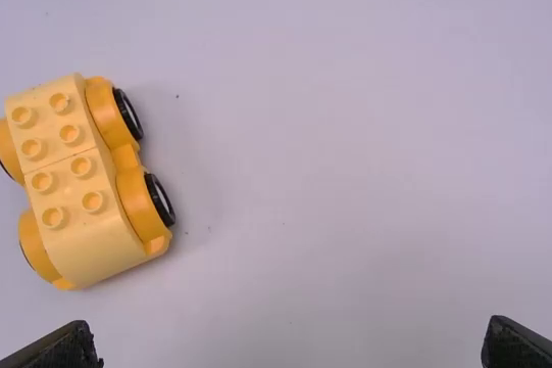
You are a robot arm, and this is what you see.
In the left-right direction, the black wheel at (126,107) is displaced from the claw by 7.7 cm to the left.
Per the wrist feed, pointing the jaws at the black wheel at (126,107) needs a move up.
